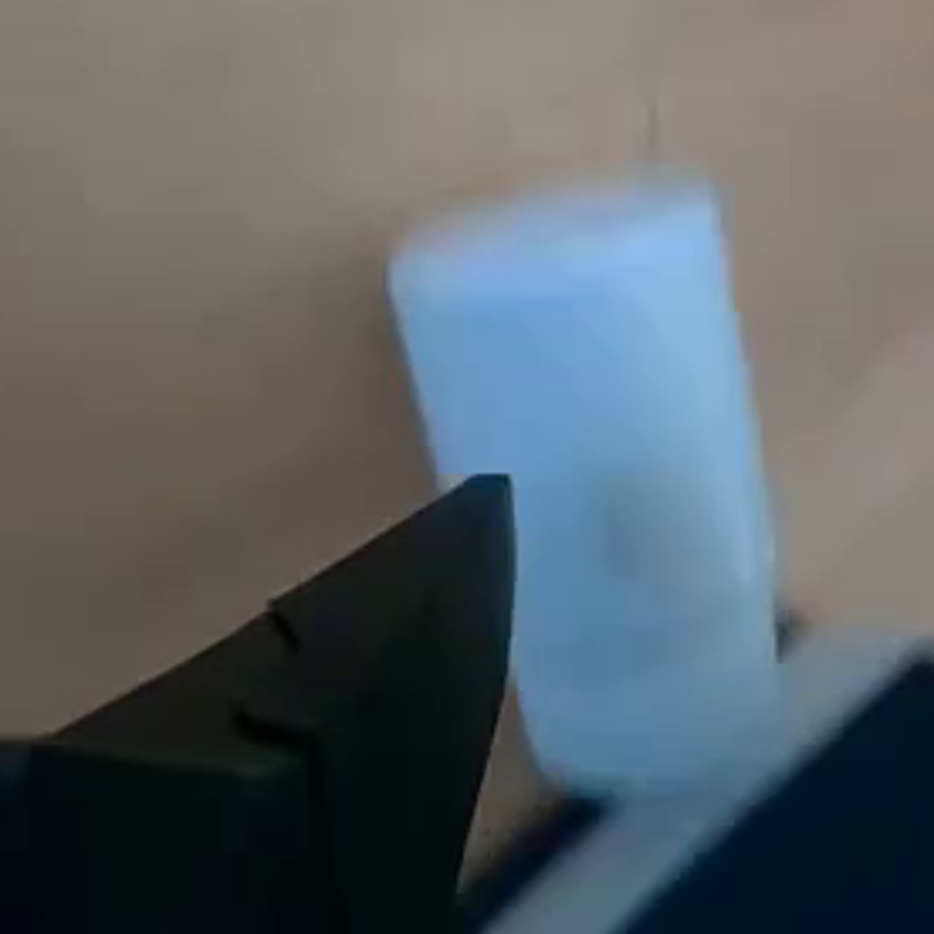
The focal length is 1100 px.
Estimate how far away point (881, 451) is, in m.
0.199
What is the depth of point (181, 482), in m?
0.127
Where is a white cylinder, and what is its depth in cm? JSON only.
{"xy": [563, 292], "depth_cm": 12.9}
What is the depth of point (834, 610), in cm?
19.7
